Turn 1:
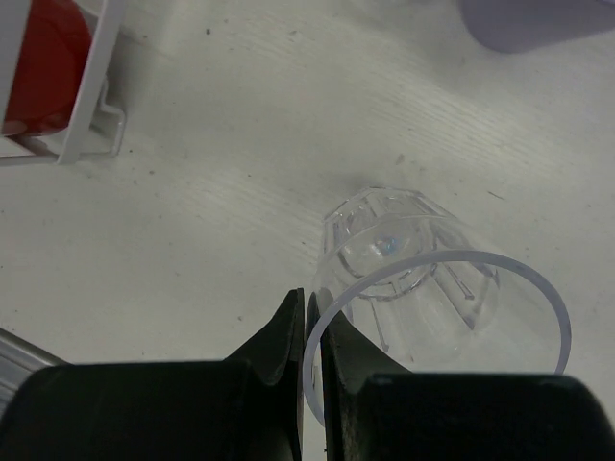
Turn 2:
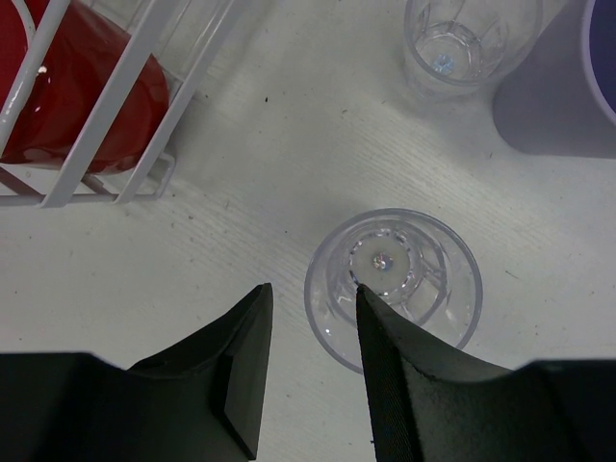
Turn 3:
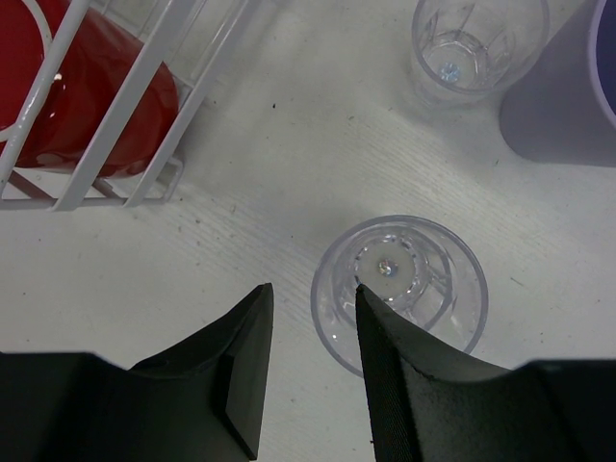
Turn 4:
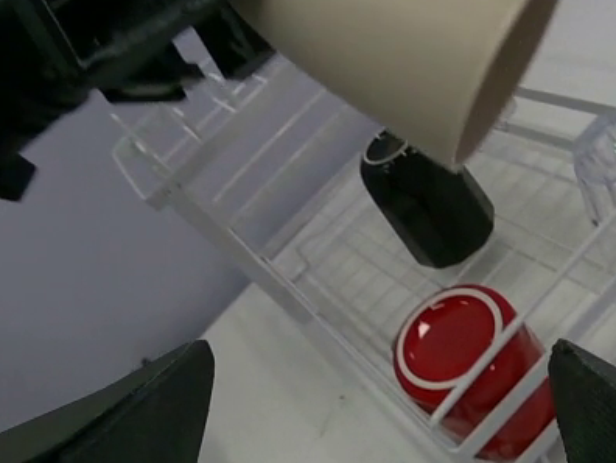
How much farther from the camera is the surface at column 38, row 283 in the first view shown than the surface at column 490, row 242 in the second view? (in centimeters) 4.8
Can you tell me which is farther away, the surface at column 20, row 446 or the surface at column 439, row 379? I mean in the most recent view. surface at column 439, row 379
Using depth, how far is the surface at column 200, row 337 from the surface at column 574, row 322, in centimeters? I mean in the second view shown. 26.5
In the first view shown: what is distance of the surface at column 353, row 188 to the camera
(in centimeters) 24.7
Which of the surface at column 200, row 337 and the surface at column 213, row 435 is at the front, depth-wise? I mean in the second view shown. surface at column 213, row 435
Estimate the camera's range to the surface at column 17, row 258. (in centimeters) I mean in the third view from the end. 29.9
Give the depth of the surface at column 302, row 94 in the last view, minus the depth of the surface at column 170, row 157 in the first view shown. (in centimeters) 49.4
